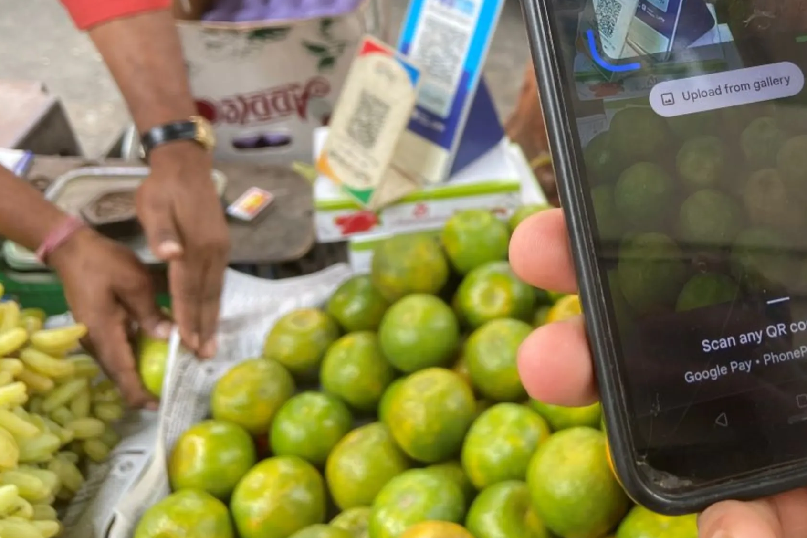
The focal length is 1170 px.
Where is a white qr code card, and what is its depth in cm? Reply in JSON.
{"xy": [370, 123], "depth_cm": 103.0}
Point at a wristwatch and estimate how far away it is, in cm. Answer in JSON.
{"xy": [179, 135], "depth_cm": 106.7}
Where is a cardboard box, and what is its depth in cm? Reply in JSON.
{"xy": [282, 50], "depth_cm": 124.7}
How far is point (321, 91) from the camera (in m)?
1.284
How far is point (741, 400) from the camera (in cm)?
71.9
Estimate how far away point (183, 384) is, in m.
0.949
